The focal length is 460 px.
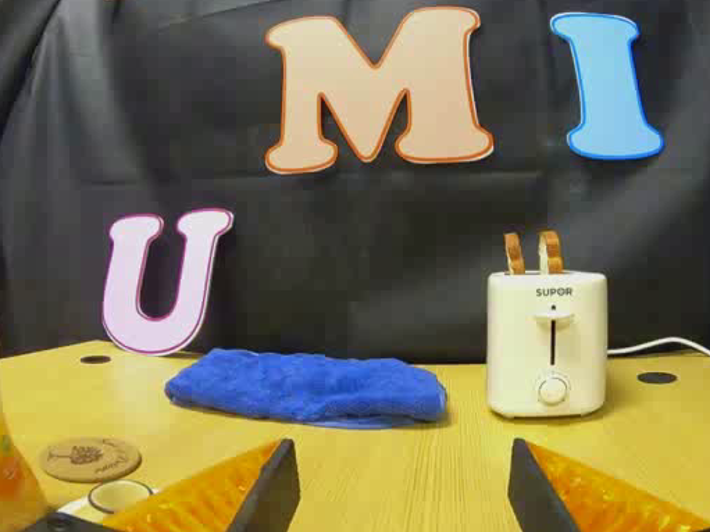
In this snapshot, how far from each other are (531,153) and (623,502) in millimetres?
659

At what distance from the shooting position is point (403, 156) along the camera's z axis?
702 mm

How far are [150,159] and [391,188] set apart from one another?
0.504m

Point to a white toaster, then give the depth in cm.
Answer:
(549, 345), 39.1 cm

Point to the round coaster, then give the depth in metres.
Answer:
(89, 460), 0.303 metres

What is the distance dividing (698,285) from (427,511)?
60.3cm

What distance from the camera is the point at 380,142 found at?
2.332 feet

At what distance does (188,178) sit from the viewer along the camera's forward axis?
0.803m

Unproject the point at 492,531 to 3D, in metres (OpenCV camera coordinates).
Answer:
(0.078, 0.188, 0.221)

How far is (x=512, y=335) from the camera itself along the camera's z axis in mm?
411

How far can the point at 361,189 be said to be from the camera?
72.5 centimetres

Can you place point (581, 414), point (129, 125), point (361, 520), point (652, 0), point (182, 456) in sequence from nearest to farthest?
point (361, 520) → point (182, 456) → point (581, 414) → point (652, 0) → point (129, 125)

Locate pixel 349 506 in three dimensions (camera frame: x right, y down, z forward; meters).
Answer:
(-0.010, 0.190, 0.270)

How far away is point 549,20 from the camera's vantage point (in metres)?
0.641

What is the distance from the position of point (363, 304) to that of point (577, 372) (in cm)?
41.4

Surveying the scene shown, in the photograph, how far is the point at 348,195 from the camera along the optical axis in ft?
2.405

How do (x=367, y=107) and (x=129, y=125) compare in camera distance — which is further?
(x=129, y=125)

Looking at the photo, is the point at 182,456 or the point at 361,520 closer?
the point at 361,520

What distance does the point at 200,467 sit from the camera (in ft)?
1.063
